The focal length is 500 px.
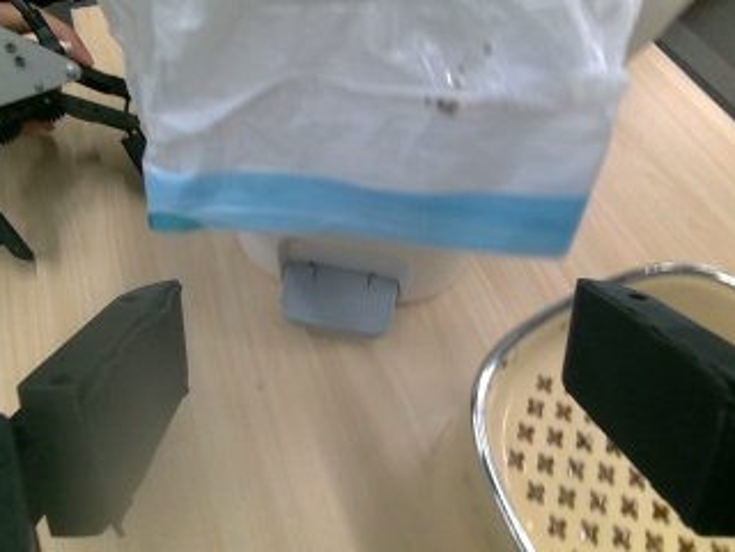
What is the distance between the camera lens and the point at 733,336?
214 mm

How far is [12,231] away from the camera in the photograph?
0.993 ft

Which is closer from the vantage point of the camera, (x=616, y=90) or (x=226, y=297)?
(x=616, y=90)

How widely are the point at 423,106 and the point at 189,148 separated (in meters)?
0.076

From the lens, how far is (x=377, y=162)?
5.88 inches

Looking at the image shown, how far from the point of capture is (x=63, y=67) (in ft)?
0.845

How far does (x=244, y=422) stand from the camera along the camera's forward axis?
285 millimetres

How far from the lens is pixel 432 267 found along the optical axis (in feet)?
0.946

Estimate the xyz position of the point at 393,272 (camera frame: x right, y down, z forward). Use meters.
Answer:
(0.015, -0.002, 0.296)

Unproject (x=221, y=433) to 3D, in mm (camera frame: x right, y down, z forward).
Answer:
(-84, 90, 281)

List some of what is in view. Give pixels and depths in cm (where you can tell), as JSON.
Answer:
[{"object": "blue band", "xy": [364, 219]}, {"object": "strainer", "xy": [538, 461], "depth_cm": 19.3}]

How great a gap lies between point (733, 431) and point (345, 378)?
248mm

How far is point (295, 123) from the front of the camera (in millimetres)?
152

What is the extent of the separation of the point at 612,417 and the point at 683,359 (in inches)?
0.78

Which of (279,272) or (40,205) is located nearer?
(279,272)

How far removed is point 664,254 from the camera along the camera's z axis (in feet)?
1.233

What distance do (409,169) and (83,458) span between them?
0.112 metres
